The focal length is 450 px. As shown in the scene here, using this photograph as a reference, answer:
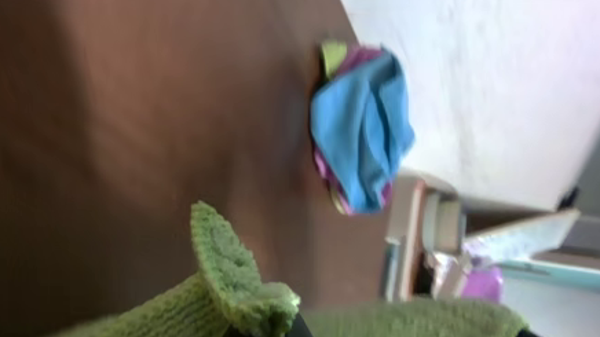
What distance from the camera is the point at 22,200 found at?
20.4cm

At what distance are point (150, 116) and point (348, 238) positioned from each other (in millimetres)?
491

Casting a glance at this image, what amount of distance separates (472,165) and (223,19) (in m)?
0.953

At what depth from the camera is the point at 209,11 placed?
0.330m

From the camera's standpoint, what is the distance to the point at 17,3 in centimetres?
19.4

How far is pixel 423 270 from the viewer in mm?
1371

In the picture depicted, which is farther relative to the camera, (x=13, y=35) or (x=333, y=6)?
(x=333, y=6)

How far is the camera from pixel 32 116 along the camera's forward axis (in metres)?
0.205

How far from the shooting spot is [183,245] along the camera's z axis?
0.323m

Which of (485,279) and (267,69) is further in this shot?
(485,279)

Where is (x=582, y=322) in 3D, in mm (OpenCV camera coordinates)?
(1722, 944, 2841)

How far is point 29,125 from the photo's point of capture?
204 mm

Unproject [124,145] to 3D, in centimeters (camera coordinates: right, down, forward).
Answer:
(-10.6, -1.4, 26.1)

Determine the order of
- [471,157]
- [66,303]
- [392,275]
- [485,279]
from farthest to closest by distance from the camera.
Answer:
[485,279], [392,275], [471,157], [66,303]

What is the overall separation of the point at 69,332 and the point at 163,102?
149 mm

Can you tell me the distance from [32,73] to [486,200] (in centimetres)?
140.7

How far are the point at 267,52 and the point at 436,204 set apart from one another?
1057mm

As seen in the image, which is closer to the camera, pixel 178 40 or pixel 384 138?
pixel 178 40

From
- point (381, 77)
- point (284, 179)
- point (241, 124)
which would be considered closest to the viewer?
point (241, 124)

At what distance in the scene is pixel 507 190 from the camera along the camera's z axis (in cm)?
130.5

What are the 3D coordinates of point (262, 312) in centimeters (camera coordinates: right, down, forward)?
(-0.7, 2.6, 8.0)

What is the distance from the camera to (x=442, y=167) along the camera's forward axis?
119.6 centimetres

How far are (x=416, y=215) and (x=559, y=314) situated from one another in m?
2.184
